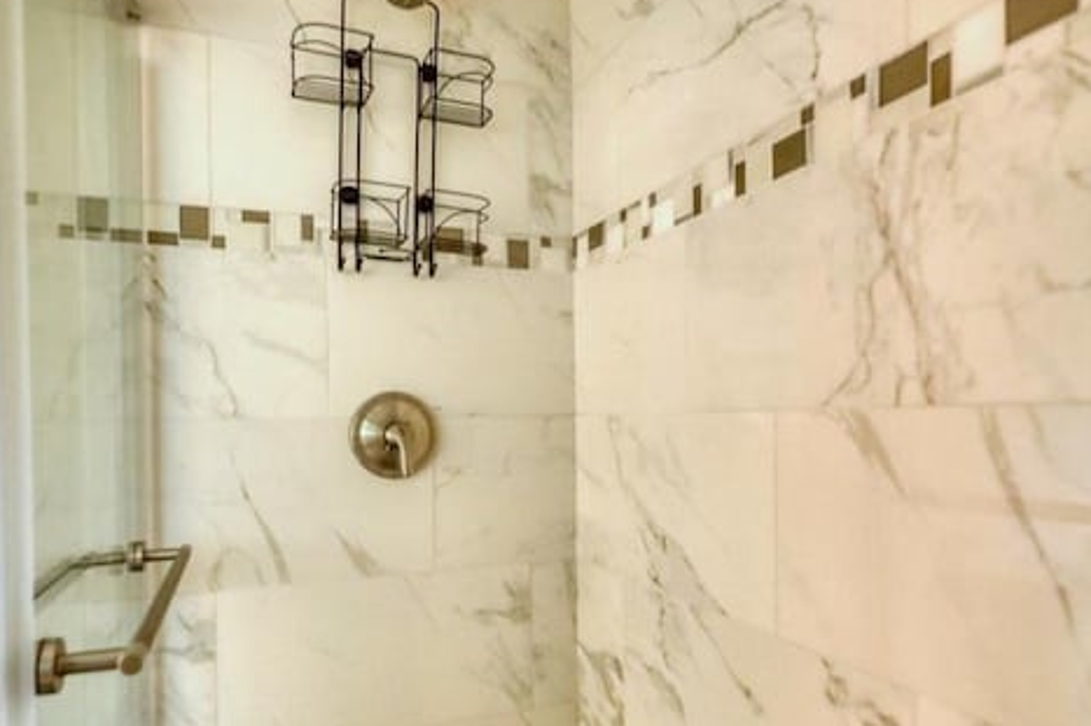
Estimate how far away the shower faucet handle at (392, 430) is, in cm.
130.6
